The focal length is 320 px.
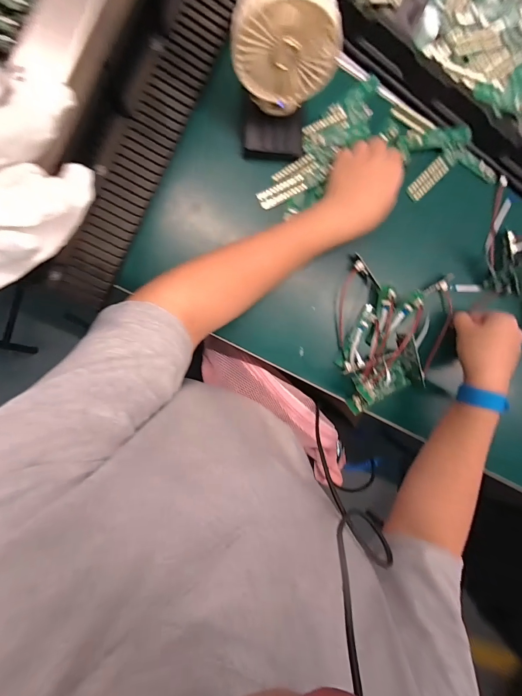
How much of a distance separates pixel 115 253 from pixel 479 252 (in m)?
0.446

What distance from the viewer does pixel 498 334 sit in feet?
1.171

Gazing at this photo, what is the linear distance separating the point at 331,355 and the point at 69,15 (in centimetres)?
36.4

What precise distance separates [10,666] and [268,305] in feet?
1.193

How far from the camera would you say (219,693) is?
0.159m

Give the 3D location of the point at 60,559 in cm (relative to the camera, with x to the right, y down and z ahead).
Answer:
(-8.7, 9.1, 13.9)

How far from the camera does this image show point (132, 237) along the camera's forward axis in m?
0.345

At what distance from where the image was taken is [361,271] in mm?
392

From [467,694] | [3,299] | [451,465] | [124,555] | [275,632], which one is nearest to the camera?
[124,555]

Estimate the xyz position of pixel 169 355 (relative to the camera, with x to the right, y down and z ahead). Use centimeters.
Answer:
(-7.4, 0.6, 25.8)

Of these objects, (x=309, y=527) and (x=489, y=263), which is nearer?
(x=309, y=527)

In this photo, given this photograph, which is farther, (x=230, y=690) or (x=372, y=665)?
(x=372, y=665)

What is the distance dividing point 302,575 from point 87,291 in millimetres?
338

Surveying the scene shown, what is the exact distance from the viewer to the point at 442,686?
0.767 ft

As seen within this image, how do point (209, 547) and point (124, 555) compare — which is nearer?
point (124, 555)

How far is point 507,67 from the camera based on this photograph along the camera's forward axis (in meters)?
0.382

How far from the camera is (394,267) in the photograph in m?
0.487

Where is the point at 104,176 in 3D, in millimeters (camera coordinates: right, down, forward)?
(-160, -176, 328)

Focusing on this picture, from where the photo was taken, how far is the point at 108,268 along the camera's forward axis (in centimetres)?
34.6

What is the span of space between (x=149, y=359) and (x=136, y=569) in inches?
5.18

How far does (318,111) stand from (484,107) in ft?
0.627

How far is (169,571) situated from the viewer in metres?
0.178

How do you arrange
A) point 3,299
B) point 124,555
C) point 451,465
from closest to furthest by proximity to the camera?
point 124,555, point 451,465, point 3,299
